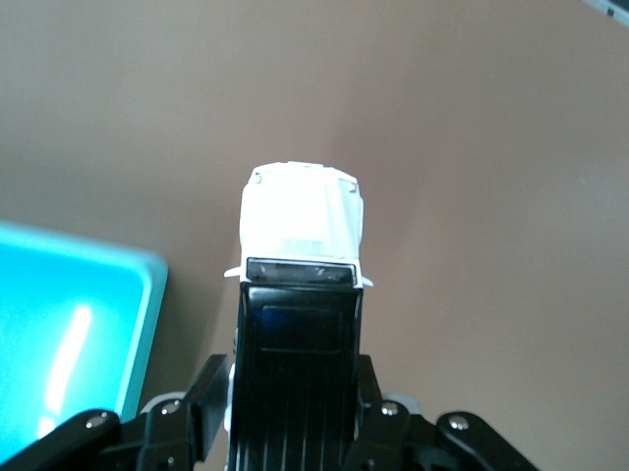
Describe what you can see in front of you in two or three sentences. A white and black toy vehicle sits between the two black fingers of my gripper, above a plain greyish-brown surface. On the left is part of a shiny bright blue tray or bin. A small piece of another object just shows in the top right corner.
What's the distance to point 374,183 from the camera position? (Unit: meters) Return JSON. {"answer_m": 0.341}
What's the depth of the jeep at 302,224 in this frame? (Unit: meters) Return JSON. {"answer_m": 0.139}
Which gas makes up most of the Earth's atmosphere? Nitrogen
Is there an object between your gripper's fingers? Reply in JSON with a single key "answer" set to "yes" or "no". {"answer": "yes"}
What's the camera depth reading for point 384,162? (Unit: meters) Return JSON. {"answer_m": 0.342}
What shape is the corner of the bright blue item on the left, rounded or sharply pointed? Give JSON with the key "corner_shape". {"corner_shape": "rounded"}
